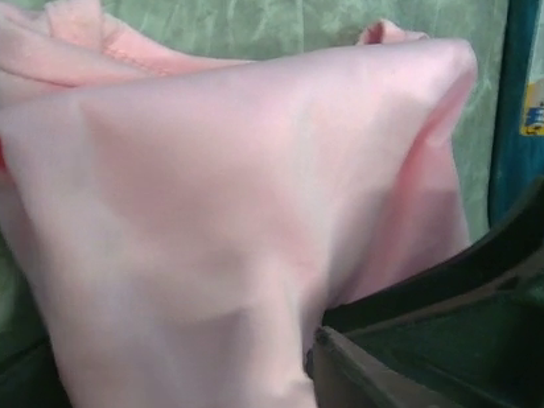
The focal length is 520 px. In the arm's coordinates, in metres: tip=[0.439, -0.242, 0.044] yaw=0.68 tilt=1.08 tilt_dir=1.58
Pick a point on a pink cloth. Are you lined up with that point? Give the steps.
Pink cloth: at (186, 205)
Going straight down, the gripper lands at: (185, 334)
Gap right in the picture ≈ -0.002 m
Gap up in the picture ≈ 0.037 m
Picture right, in the arm's axes = (cos(yaw), sin(yaw)) = (cos(0.68), sin(0.68)) = (0.778, 0.629)
Picture up, in the arm's axes = (-sin(yaw), cos(yaw)) = (-0.629, 0.778)
Move = gap right × picture right + gap up × picture up = -0.002 × (0.778, 0.629) + 0.037 × (-0.629, 0.778) = (-0.025, 0.028) m
Target = tip + move = (0.439, -0.242) + (-0.025, 0.028) = (0.414, -0.214) m
Length of the move = √((-0.025)² + 0.028²) = 0.038 m
Lined up (within 0.02 m)? 0.038 ≥ 0.02, so no
